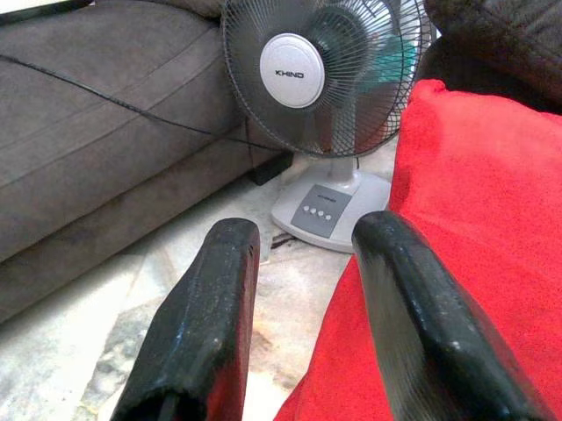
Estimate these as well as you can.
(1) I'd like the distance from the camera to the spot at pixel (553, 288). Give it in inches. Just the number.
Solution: 8.2
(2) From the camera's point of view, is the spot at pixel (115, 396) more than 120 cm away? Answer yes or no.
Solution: no
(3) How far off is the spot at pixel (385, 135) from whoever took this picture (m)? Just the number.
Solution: 0.520
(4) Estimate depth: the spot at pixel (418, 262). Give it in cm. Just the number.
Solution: 7.1
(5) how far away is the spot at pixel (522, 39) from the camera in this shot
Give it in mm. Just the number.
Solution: 265
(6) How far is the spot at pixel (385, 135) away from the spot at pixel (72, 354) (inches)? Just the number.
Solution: 25.8
